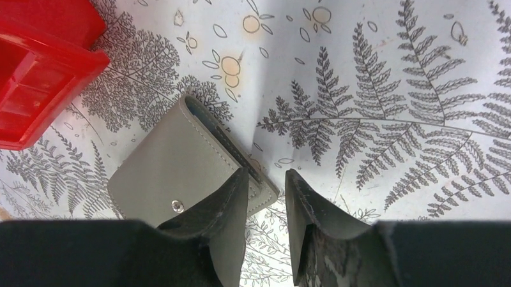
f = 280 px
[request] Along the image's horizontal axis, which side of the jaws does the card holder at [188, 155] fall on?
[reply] left
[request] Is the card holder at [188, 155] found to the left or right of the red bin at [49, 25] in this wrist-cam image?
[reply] right
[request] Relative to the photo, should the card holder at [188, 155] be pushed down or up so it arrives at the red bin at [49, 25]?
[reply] up
